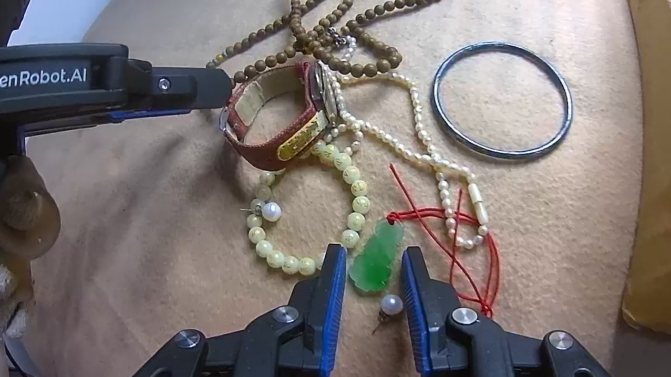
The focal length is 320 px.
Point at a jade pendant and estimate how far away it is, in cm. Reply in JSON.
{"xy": [377, 262], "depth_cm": 12.6}
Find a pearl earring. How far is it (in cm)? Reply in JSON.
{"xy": [391, 303], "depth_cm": 11.8}
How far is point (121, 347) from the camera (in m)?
0.136
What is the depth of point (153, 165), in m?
0.179
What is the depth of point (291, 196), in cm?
14.8
